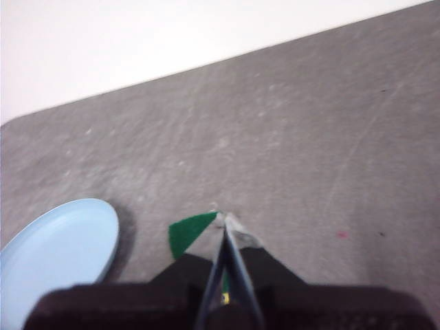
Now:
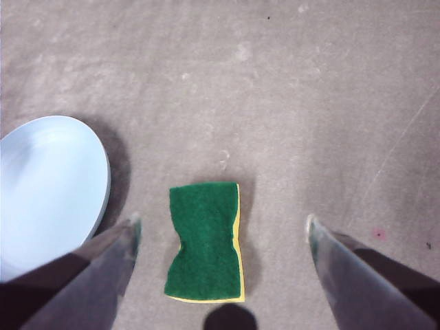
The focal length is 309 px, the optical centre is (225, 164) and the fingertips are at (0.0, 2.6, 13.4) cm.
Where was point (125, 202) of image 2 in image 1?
[130, 255]
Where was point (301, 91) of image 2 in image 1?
[267, 156]
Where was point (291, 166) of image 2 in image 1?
[266, 203]
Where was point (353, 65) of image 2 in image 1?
[300, 136]
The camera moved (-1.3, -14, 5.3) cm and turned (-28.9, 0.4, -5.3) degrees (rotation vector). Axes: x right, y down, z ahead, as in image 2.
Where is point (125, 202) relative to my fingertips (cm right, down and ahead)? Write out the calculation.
Same point in image 1: (130, 255)
Lens distortion: small
Corrected for the turn = (130, 255) rotated by (28.9, -0.4, 5.3) degrees = (128, 86)
Disparity in y = 86 - 202 = -116 px
Pixels from centre = 86 - 164 = -78 px
Depth = (focal length · move down - pixels from centre · move ahead) / disparity = (309 · (-14) - (-78) · 5.3) / (-116) = (-4326 - (-413.4)) / (-116) = -3912.6 / (-116) = 33.7 cm
Right of the camera = (x - centre x) · depth / focal length = (125 - 225) · 33.7 / 309 = -10.9 cm
Down from the camera = (y - centre y) · depth / focal length = (202 - 164) · 33.7 / 309 = 4.1 cm
From the fingertips = (right, down, depth) - fingertips = (-10.9, 4.1, 33.7) - (0.0, 2.6, 13.4) = (-10.9, 1.5, 20.3) cm
Would the fingertips close on that exact spot? no
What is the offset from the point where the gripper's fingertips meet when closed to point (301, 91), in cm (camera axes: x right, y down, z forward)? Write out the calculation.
Same point in image 1: (267, 156)
Lens distortion: small
Corrected for the turn = (267, 156) rotated by (28.9, -0.4, 5.3) degrees = (280, -12)
Disparity in y = -12 - 91 = -103 px
Pixels from centre = -12 - 164 = -176 px
Depth = (focal length · move down - pixels from centre · move ahead) / disparity = (309 · (-14) - (-176) · 5.3) / (-103) = (-4326 - (-932.8)) / (-103) = -3393.2 / (-103) = 32.9 cm
Right of the camera = (x - centre x) · depth / focal length = (301 - 225) · 32.9 / 309 = 8.1 cm
Down from the camera = (y - centre y) · depth / focal length = (91 - 164) · 32.9 / 309 = -7.8 cm
From the fingertips = (right, down, depth) - fingertips = (8.1, -7.8, 32.9) - (0.0, 2.6, 13.4) = (8.1, -10.4, 19.5) cm
Would the fingertips close on that exact spot? no
